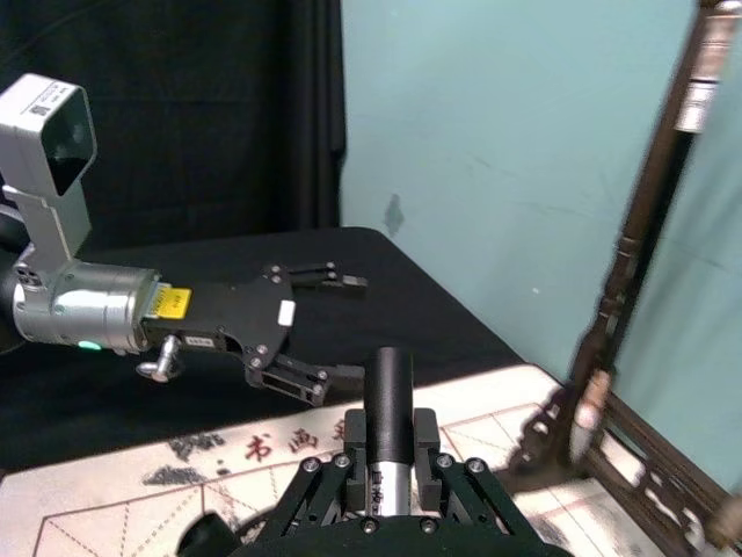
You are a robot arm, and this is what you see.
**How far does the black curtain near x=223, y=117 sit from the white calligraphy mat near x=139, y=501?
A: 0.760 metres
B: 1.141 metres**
A: 0.760 metres

